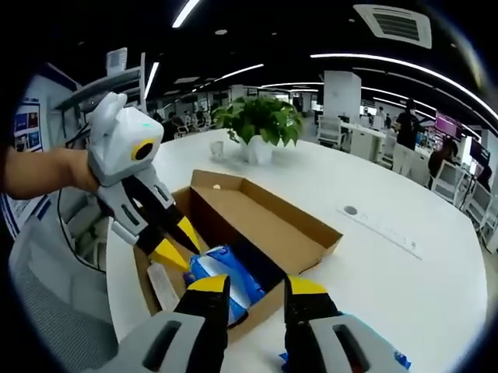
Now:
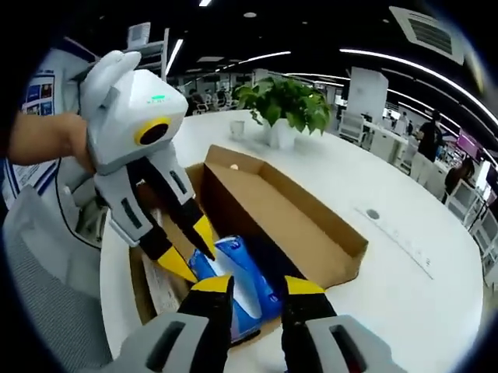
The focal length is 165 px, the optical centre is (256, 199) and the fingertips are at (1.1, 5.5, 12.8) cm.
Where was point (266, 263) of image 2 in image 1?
[251, 264]
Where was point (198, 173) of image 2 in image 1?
[185, 195]
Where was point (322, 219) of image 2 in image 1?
[299, 221]
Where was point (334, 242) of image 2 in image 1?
[310, 238]
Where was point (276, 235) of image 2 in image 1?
[257, 240]
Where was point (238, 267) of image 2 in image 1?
[227, 268]
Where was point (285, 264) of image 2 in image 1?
[267, 263]
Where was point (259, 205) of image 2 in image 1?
[241, 217]
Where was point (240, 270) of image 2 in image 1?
[229, 270]
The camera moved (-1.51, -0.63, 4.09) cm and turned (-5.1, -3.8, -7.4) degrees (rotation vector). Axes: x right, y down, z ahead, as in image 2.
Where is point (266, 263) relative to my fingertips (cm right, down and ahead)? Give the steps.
Same point in image 1: (251, 264)
Lens distortion: small
Without the rotation = (251, 264) rotated by (5.1, 3.8, 7.4) degrees = (255, 247)
Parallax in y = 247 − 263 = -16 px
Pixels from centre = 247 − 199 = 48 px
Depth = (focal length × move down − pixels from centre × move ahead) / parallax = (165 × (-0.63) − 48 × 4.09) / (-16) = (-103.95 − 196.32) / (-16) = -300.27 / (-16) = 18.8 cm
Right of the camera ≈ 1.2 cm
Down from the camera ≈ 7.7 cm
Offset = (right, down, depth) − fingertips = (1.2, 7.7, 18.8) − (1.1, 5.5, 12.8) = (0.1, 2.2, 6.0) cm
Would closing now pinch that exact spot? no
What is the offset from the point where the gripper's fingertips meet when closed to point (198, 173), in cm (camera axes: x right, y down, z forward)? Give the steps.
Same point in image 1: (185, 195)
Lens distortion: small
Without the rotation = (185, 195) rotated by (5.1, 3.8, 7.4) degrees = (199, 172)
Parallax in x = 199 − 198 = 1 px, too small to triangulate
Estimated depth ≈ 31.2 cm
Right of the camera ≈ -11.4 cm
Down from the camera ≈ -5.2 cm
Offset = (right, down, depth) − fingertips = (-11.4, -5.2, 31.2) − (1.1, 5.5, 12.8) = (-12.5, -10.7, 18.4) cm
Would closing now pinch that exact spot? no
